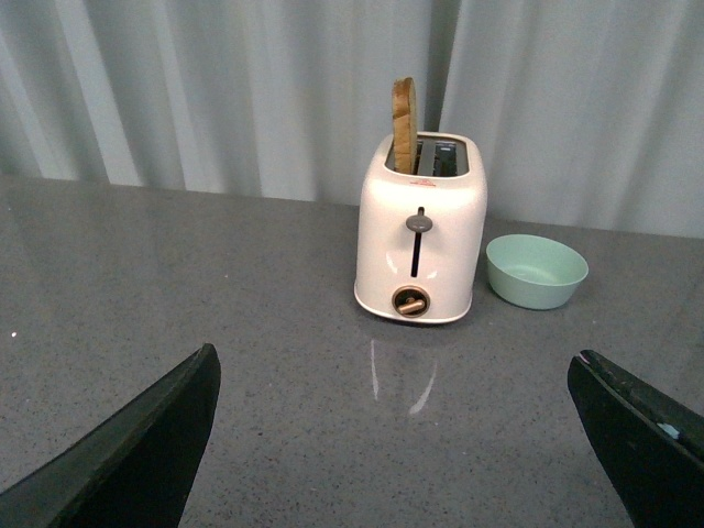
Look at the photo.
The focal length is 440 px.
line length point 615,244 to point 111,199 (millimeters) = 853
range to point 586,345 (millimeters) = 471
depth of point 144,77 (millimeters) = 715
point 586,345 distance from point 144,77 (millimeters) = 755
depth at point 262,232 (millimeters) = 681
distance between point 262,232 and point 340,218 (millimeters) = 133
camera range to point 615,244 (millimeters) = 681
